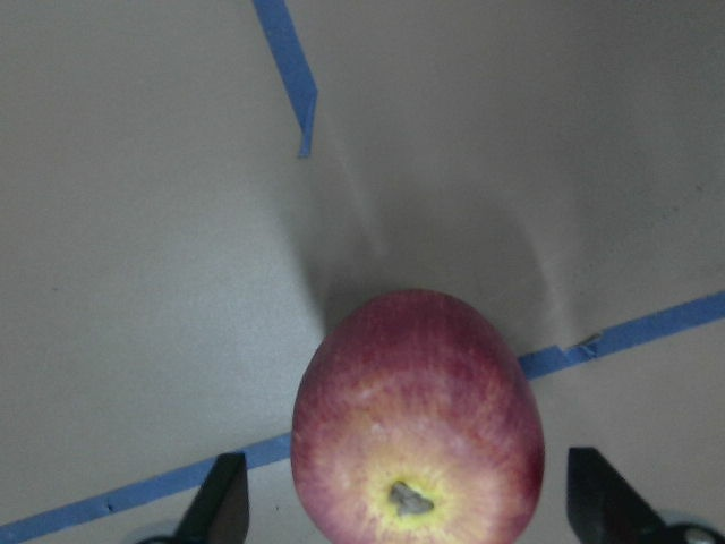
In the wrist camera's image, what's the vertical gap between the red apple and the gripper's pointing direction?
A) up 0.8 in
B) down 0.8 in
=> A)
